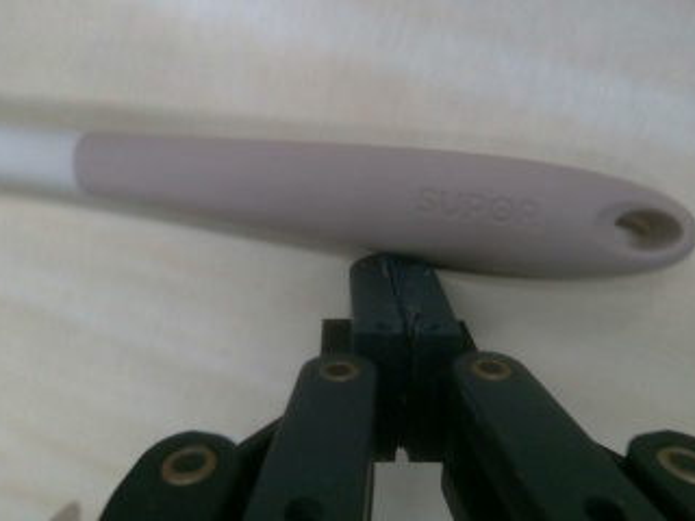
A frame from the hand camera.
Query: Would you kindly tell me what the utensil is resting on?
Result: A pale, light-coloured surface.
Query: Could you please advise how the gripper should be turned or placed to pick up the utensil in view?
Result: Close the jaws across its narrow width.
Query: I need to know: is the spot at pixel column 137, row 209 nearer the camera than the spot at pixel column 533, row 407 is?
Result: no
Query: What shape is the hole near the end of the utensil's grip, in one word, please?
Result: Oval
